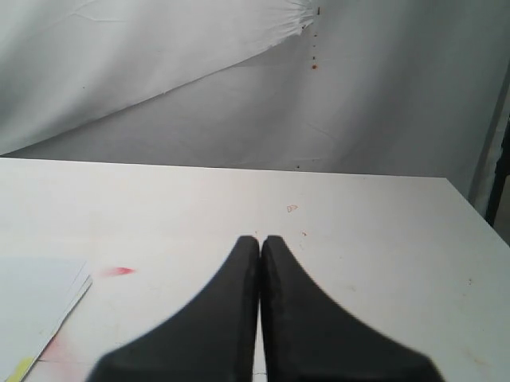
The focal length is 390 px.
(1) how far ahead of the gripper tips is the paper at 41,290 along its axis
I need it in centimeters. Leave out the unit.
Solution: 23.3
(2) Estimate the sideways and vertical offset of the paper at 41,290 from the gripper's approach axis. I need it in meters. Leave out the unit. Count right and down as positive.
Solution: -0.211, 0.173
